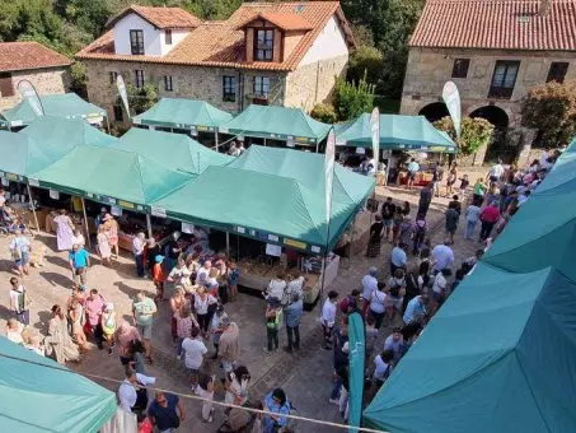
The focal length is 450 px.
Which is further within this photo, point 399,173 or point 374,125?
point 399,173

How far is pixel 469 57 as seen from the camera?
22.2 m

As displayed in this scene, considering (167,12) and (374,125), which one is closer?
(374,125)

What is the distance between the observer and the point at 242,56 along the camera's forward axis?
2112 cm

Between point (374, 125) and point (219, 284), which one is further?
point (374, 125)

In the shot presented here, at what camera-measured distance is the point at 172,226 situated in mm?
11683

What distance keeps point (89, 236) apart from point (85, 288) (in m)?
2.59

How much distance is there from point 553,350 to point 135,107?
21810 mm

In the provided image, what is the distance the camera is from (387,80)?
2942 cm

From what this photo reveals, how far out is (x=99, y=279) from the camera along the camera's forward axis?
33.5ft

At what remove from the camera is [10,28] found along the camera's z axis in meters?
29.6

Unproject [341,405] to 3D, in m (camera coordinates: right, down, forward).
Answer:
(0.79, 2.85, 6.89)

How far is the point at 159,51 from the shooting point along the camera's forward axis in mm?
22077

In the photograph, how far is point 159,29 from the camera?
21559 mm

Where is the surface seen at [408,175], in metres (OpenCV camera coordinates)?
(4.27, -1.48, 16.62)

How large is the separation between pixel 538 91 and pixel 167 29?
17.0 metres

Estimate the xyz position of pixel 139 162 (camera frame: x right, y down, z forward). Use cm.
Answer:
(-373, -135, 1092)

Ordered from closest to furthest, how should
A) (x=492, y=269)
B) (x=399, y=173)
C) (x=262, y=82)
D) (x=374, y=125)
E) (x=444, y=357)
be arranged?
(x=444, y=357), (x=492, y=269), (x=374, y=125), (x=399, y=173), (x=262, y=82)

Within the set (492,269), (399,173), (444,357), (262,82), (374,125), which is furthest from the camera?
(262,82)

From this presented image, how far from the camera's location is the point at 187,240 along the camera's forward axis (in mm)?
11141

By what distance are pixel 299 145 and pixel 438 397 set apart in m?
15.2

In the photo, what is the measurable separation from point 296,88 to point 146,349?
631 inches

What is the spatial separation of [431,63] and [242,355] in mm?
19412
